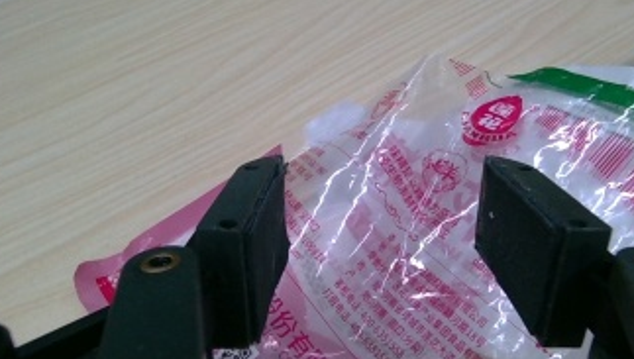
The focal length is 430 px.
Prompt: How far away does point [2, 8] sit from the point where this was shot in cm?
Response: The camera is 38.4 cm from point [2, 8].

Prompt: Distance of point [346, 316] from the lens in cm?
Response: Roughly 14.4 cm.

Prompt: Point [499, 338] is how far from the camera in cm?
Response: I'd say 13.1 cm.

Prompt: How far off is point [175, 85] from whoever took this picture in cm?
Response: Estimated at 28.5 cm.

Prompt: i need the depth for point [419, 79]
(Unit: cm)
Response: Maybe 17.4 cm.

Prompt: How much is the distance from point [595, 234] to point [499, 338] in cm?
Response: Estimated: 7.5 cm.

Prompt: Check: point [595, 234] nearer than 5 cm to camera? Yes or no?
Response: No

